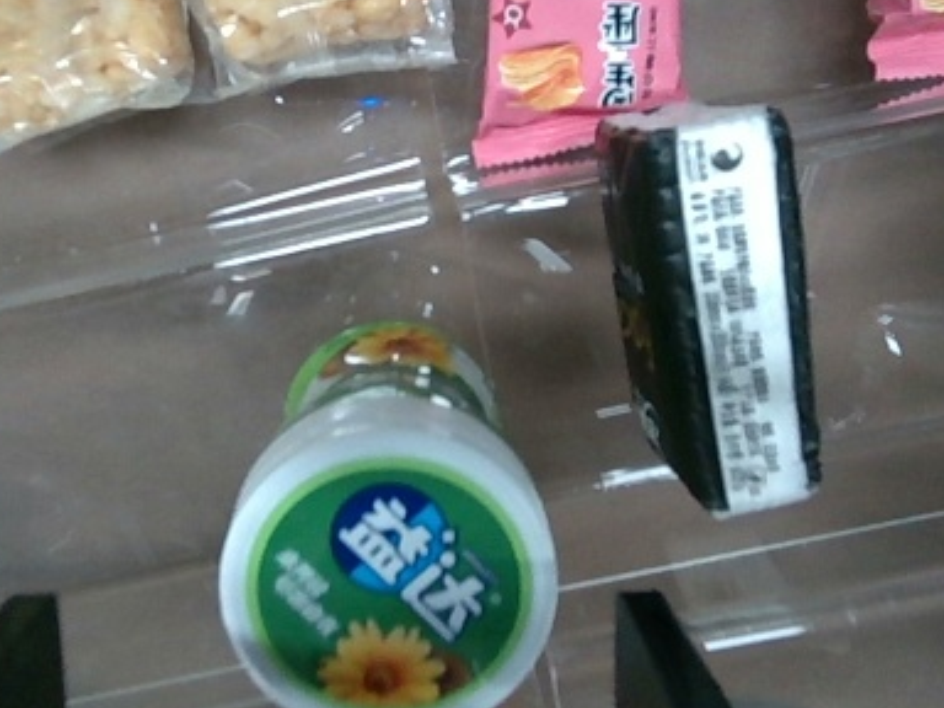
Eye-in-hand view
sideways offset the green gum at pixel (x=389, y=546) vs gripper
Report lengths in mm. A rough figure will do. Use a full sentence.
Taken left-right from the claw, the green gum at pixel (x=389, y=546) is located 7 millimeters to the right.
